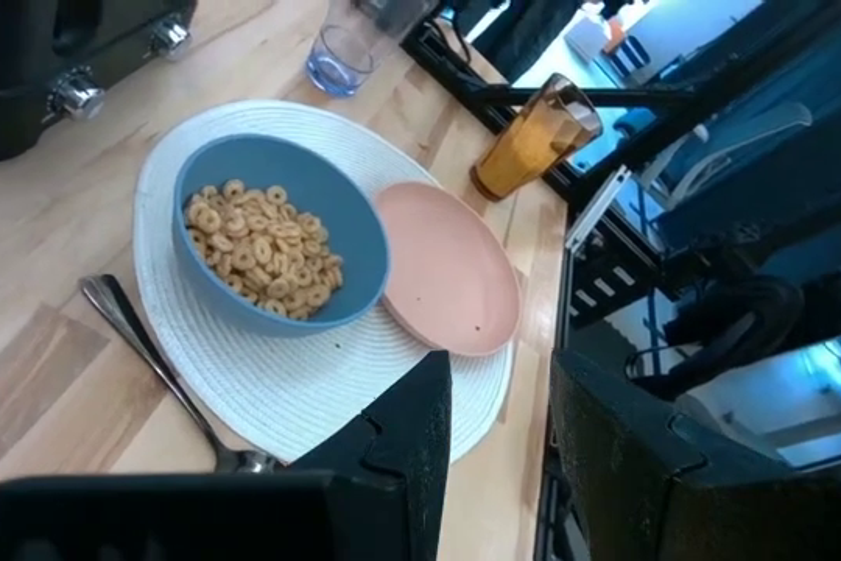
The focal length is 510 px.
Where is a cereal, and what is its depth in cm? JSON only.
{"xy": [257, 242], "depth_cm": 34.6}
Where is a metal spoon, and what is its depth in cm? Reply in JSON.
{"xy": [102, 289], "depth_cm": 31.2}
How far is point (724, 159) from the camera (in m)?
2.747
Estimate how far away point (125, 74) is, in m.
0.368
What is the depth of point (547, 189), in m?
0.810
